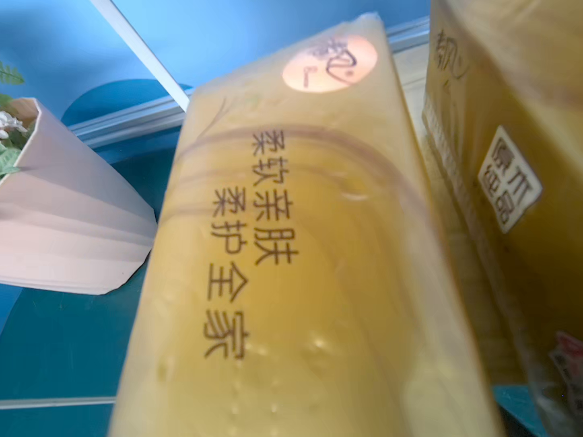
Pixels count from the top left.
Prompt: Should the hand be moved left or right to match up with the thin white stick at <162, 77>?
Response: left

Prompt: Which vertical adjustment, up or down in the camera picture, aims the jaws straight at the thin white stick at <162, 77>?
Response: up

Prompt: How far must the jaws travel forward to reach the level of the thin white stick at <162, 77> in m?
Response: 0.160 meters

